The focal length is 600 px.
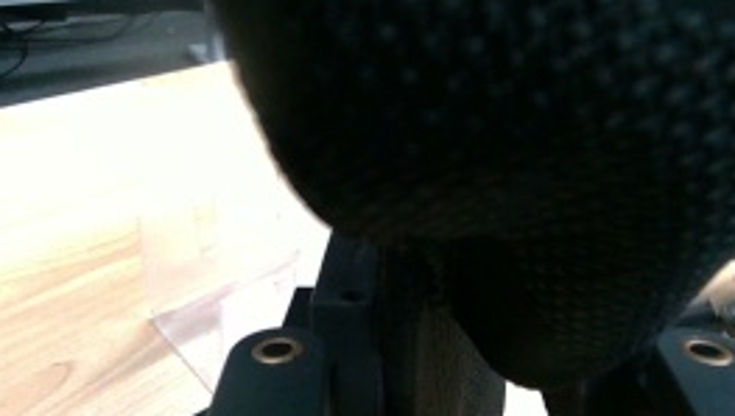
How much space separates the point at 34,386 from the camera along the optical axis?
0.272 meters

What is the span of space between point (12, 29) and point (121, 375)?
1916 mm

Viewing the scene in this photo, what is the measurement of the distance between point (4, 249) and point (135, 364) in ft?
0.360

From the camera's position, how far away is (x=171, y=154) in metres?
0.424

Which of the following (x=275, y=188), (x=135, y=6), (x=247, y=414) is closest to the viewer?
(x=247, y=414)

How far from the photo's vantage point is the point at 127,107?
1.513 feet

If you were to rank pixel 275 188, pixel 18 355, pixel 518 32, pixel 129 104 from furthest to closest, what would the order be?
1. pixel 129 104
2. pixel 275 188
3. pixel 18 355
4. pixel 518 32

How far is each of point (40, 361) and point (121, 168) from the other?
0.507 ft

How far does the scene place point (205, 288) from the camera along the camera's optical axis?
1.069 feet

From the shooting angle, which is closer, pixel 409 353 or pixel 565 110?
pixel 565 110

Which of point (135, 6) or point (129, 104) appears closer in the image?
point (129, 104)

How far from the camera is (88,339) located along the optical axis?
0.971 feet

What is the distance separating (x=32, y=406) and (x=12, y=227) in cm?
12.4

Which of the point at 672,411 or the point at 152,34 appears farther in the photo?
the point at 152,34

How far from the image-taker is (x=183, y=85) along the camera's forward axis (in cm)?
50.2

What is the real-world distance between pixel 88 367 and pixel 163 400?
4.1cm

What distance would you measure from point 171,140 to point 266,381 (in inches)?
15.65

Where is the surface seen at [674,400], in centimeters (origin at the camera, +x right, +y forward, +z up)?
(3.4, 6.4, -2.1)

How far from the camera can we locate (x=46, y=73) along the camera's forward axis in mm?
1742

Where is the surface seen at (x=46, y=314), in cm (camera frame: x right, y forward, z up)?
(-15.9, 30.4, -5.3)

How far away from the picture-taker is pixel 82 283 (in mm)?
322

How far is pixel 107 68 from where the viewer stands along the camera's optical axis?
1824mm

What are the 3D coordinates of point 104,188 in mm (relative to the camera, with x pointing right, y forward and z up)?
(-164, 385, 12)
